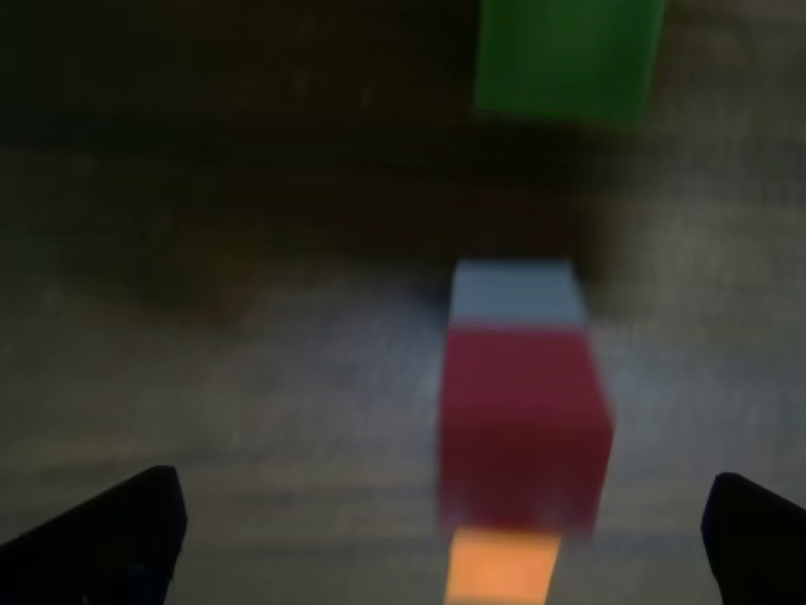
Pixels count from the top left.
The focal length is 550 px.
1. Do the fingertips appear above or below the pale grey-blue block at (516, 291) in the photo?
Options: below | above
below
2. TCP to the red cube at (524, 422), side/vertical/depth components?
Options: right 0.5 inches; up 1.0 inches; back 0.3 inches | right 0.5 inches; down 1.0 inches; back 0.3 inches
right 0.5 inches; up 1.0 inches; back 0.3 inches
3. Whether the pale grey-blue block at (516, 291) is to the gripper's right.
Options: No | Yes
Yes
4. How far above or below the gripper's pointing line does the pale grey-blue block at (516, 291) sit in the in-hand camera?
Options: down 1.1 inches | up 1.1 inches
up 1.1 inches
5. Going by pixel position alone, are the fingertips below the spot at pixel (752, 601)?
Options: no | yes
no
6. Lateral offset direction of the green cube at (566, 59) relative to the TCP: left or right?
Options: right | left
right
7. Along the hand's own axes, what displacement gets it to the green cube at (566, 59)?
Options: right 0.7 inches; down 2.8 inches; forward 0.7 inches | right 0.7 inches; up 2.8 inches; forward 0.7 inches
right 0.7 inches; up 2.8 inches; forward 0.7 inches
